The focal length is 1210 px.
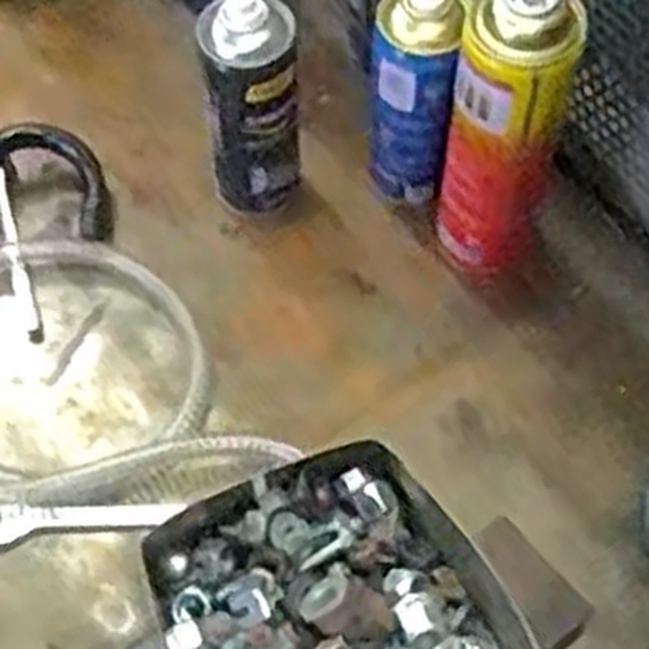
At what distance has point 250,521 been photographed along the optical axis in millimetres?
511

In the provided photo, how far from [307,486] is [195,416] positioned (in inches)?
12.08

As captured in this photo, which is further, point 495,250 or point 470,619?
point 495,250

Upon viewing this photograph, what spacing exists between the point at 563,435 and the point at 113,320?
327 millimetres

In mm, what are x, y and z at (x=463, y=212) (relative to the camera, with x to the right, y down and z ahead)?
(97, -78, 860)

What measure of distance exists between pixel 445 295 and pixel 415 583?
386 mm

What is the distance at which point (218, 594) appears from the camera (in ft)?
1.648

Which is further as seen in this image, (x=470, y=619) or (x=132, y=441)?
(x=132, y=441)

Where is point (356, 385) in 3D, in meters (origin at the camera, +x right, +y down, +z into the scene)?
(0.022, 0.042, 0.839)

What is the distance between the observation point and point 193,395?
81.9cm

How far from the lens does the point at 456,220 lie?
2.836ft

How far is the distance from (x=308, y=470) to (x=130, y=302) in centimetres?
38.9

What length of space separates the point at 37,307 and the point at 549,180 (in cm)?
37.3

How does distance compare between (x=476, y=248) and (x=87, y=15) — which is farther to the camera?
(x=87, y=15)

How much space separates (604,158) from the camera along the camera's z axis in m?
0.825

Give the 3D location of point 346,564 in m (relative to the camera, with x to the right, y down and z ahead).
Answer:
(0.010, 0.104, 0.517)

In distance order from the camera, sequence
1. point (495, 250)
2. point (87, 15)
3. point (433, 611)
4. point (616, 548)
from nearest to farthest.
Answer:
point (433, 611) < point (616, 548) < point (495, 250) < point (87, 15)

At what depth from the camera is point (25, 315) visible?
86.6 cm

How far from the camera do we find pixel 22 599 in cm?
75.4

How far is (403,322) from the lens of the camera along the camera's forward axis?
86.5cm

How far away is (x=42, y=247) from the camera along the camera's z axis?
0.876 metres

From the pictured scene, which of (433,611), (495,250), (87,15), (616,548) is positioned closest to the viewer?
(433,611)

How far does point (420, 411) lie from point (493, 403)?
49 mm
